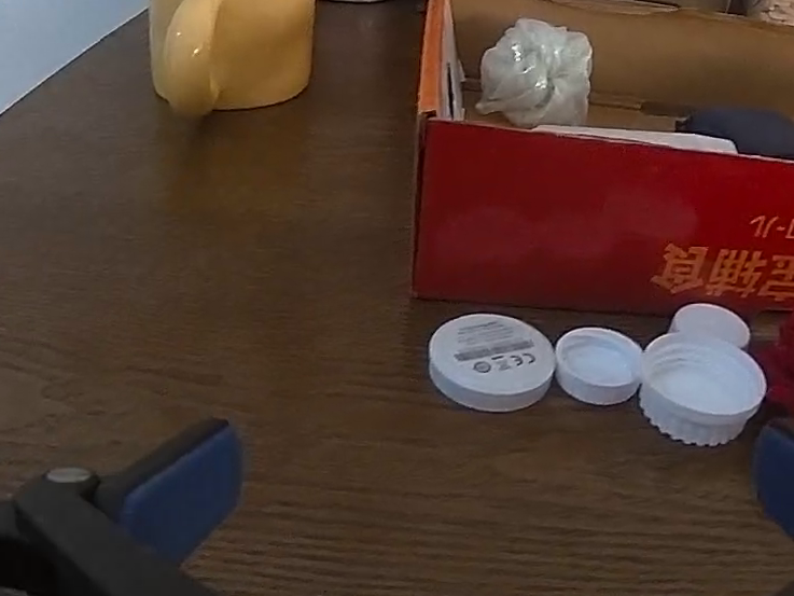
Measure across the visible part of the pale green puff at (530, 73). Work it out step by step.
True size ≈ 6.1 cm
Opposite edges: (479, 68), (590, 80)
Size in the image = sqrt((590 - 479)^2 + (80 - 68)^2) = 112 px
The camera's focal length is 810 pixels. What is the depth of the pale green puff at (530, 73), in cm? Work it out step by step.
Distance = focal length * true size / size in the image = 810 * 6.1 / 112 = 44.1 cm
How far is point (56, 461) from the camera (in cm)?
19.9
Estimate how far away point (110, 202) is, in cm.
32.4
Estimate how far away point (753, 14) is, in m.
0.635
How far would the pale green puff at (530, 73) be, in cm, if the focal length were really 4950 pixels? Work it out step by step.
Distance = focal length * true size / size in the image = 4950 * 6.1 / 112 = 269.6 cm
